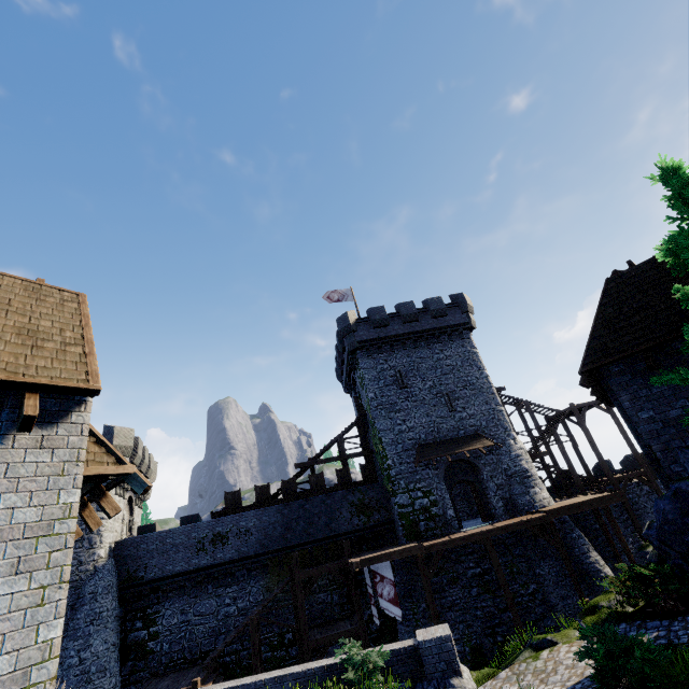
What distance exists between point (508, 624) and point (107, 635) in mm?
21507

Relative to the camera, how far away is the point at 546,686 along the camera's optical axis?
10.5 meters

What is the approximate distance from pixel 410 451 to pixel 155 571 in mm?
17662

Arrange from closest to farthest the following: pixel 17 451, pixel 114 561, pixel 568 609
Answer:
pixel 17 451 < pixel 568 609 < pixel 114 561

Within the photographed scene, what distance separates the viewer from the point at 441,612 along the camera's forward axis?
62.8 feet

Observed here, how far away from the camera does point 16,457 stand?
4.55m

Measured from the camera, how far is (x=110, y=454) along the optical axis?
18.9 ft

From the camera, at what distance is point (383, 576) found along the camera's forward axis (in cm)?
1845

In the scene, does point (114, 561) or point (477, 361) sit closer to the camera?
point (114, 561)

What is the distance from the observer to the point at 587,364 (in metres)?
10.9

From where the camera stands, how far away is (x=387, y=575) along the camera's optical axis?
18500 mm

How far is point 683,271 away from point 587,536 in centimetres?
2364

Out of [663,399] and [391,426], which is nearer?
[663,399]

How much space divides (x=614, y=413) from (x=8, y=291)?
3662cm

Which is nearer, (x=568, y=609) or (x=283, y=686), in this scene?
(x=283, y=686)

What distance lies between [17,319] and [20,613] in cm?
440

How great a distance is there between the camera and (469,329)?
29.2 m

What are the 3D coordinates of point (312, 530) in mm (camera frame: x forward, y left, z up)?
(23109, 2130, -12457)

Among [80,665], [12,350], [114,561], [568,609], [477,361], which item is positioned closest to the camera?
[12,350]

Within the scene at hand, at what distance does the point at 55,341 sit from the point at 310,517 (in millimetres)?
21378

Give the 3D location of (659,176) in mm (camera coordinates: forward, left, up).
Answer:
(8938, -8169, 4371)

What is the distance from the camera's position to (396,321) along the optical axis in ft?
93.9

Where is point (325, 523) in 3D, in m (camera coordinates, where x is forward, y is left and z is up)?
(23.38, 1.28, -12.16)
